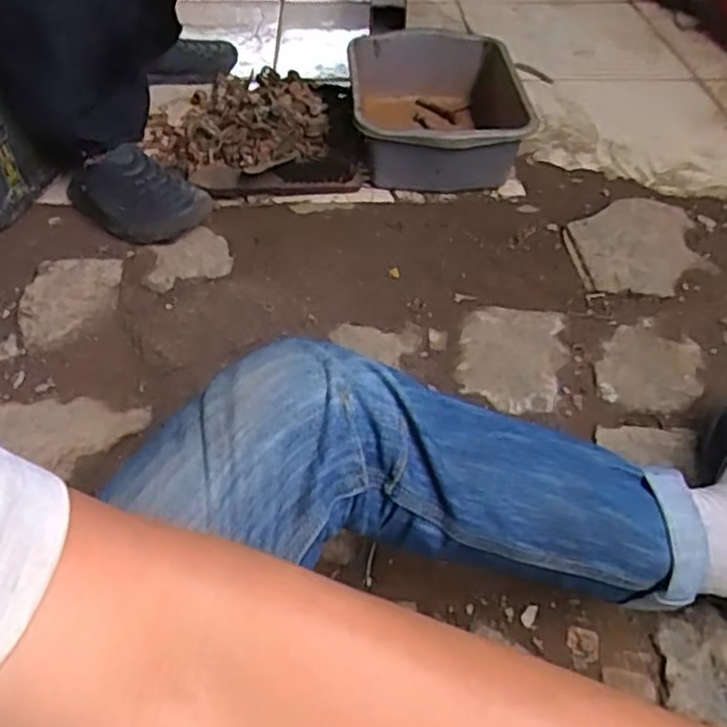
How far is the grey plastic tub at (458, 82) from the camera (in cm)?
110.2
